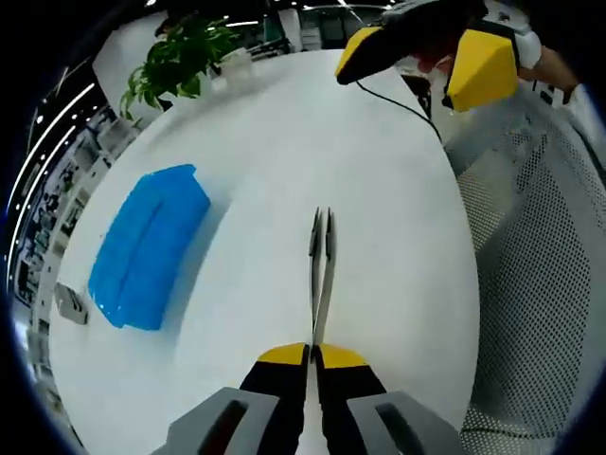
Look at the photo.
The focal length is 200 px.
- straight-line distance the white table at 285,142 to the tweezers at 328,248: 169 millimeters
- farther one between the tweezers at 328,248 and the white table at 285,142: The white table
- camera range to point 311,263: 147 millimeters
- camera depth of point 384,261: 144 millimeters
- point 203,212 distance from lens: 191 millimeters
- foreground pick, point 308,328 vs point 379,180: Point 308,328
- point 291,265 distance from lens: 152 millimeters
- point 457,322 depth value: 112 millimeters
